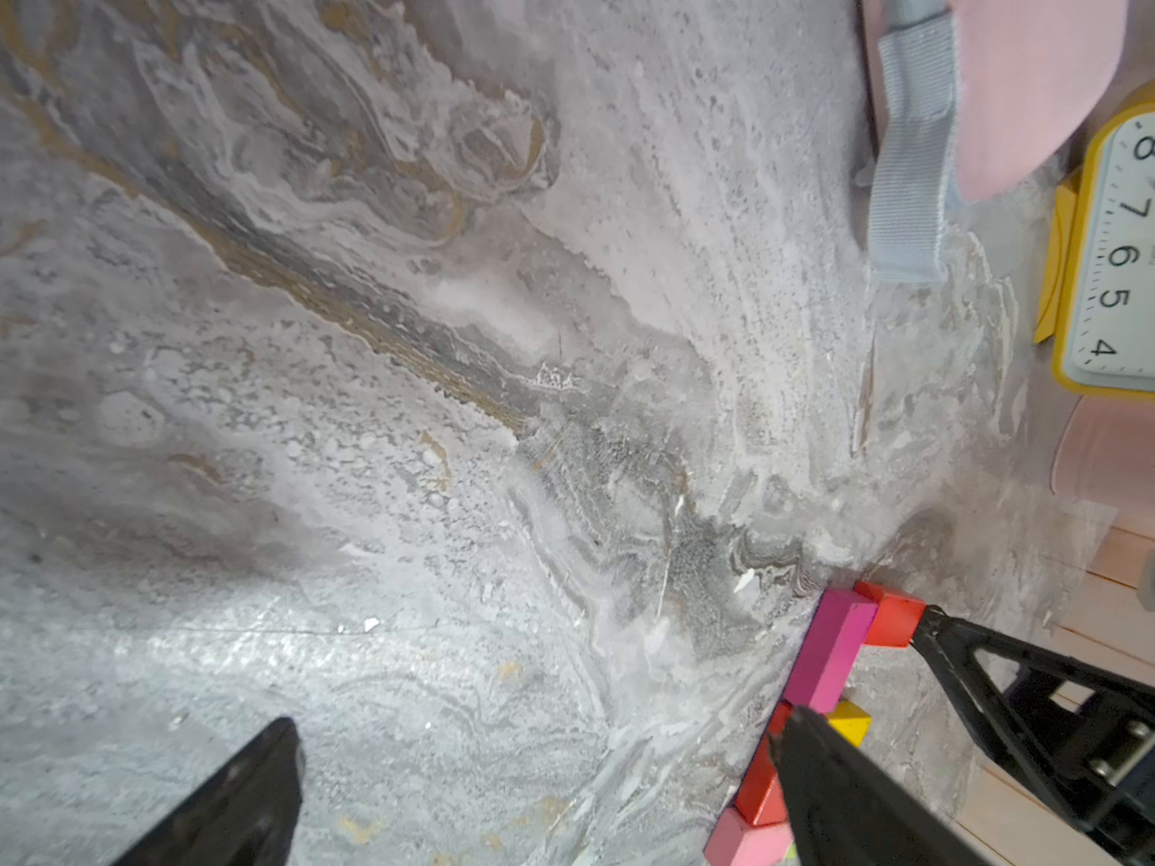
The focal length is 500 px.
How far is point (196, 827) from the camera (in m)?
0.065
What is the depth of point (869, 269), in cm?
19.8
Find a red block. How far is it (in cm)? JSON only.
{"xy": [900, 608], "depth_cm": 27.1}
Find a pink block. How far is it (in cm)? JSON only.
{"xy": [846, 611], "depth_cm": 24.6}
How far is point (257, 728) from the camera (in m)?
0.125
